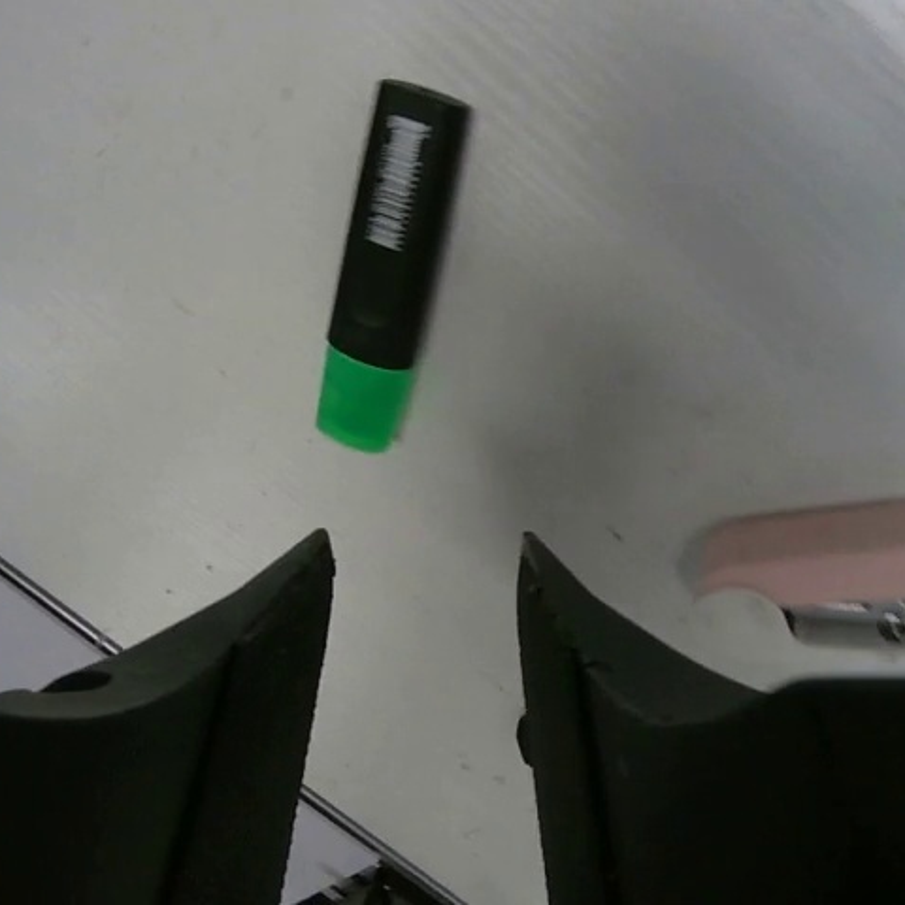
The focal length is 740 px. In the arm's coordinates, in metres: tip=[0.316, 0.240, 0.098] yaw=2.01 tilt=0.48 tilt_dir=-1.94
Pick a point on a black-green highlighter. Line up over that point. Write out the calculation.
Black-green highlighter: at (419, 123)
Going straight down, the gripper lands at: (533, 380)
Gap right in the picture ≈ -0.029 m
Gap up in the picture ≈ 0.070 m
Picture right, in the arm's axes = (cos(yaw), sin(yaw)) = (cos(2.01), sin(2.01)) = (-0.425, 0.905)
Picture up, in the arm's axes = (-sin(yaw), cos(yaw)) = (-0.905, -0.425)
Move = gap right × picture right + gap up × picture up = -0.029 × (-0.425, 0.905) + 0.070 × (-0.905, -0.425) = (-0.051, -0.056) m
New position = tip + move = (0.316, 0.240) + (-0.051, -0.056) = (0.265, 0.184) m
Length of the move = √((-0.051)² + (-0.056)²) = 0.076 m
Lined up before the move (within 0.02 m)? 0.076 ≥ 0.02, so no
